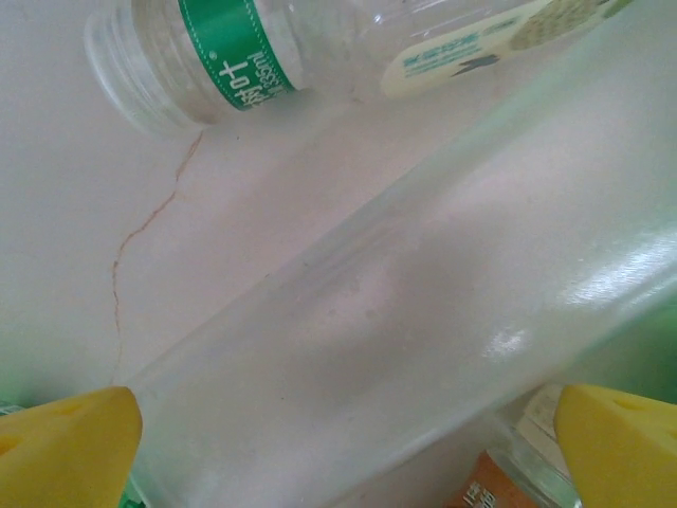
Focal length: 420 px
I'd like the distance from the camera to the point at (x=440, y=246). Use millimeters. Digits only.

138

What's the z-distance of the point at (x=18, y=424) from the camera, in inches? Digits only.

2.9

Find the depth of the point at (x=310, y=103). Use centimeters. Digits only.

14.4

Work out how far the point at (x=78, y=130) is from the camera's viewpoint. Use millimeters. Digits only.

162

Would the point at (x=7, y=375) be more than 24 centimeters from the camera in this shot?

nope

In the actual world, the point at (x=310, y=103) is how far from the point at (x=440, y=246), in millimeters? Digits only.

66

